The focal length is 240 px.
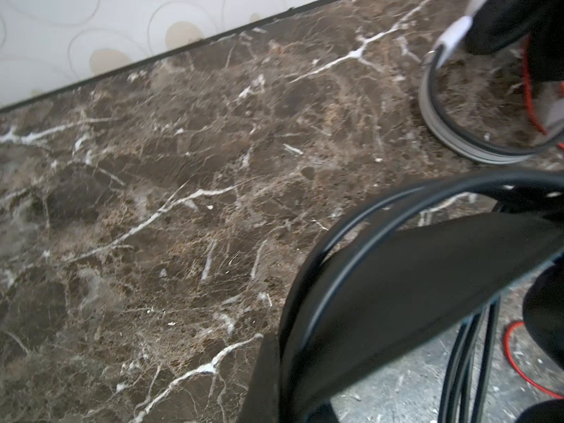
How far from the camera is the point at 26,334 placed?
0.820 ft

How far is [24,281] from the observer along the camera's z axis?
26.4 centimetres

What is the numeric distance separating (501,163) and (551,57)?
0.439 ft

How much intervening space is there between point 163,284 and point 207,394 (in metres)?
0.111

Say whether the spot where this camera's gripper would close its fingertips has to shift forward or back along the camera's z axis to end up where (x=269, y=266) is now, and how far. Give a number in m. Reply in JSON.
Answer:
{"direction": "forward", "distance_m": 0.163}

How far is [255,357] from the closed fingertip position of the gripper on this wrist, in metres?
0.167

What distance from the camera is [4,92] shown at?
33.2 centimetres

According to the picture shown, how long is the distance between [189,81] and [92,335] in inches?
11.86

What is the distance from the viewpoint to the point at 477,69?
12.14 inches

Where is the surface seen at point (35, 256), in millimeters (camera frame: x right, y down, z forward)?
(-278, 47, 271)

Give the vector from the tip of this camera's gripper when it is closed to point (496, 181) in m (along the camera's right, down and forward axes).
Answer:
(0.068, -0.060, -0.019)

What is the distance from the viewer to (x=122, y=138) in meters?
0.304

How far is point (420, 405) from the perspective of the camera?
219 mm

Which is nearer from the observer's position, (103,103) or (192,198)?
(192,198)

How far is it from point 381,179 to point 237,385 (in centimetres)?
25.3

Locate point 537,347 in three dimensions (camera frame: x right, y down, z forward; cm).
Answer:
(24.9, 12.4, 22.7)

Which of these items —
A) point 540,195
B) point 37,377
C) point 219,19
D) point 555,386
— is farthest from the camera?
point 219,19

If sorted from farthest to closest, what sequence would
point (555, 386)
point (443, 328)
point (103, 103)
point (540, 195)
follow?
point (103, 103), point (555, 386), point (540, 195), point (443, 328)

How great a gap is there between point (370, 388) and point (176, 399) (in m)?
0.186

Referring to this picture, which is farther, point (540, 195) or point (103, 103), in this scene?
point (103, 103)

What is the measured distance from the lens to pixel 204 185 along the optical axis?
283 mm

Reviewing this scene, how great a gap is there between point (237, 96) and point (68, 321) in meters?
0.306

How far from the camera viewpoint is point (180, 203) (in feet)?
0.916

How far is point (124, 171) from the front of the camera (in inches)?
11.51

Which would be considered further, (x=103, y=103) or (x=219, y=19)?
(x=219, y=19)

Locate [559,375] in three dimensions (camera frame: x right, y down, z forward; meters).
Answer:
(0.263, 0.145, 0.220)

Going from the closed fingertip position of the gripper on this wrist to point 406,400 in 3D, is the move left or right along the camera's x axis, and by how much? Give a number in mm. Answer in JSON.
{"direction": "right", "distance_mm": 117}
